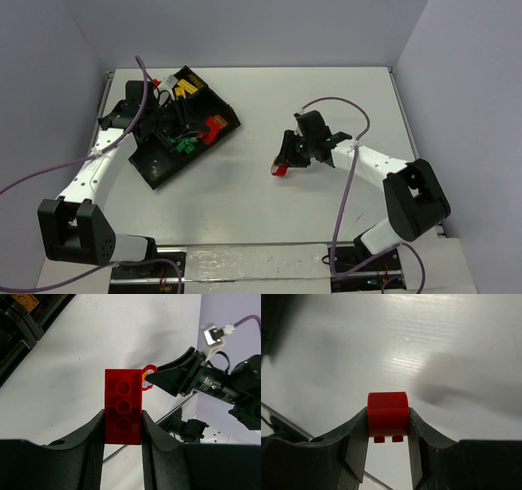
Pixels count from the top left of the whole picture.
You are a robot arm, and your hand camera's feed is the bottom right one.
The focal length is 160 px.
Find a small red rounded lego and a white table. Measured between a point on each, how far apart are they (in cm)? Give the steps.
Small red rounded lego: at (387, 403), depth ≈ 13.3 cm
White table: at (432, 330), depth ≈ 16.6 cm
Offset across the image ≈ 8.6 cm
Depth offset = 16.6 − 13.3 = 3.3 cm
Distance = √(offset across the image² + depth offset²) = √(8.6² + 3.3²) = 9.2 cm
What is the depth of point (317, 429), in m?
0.380
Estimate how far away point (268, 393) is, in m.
0.464
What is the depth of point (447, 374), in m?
0.174
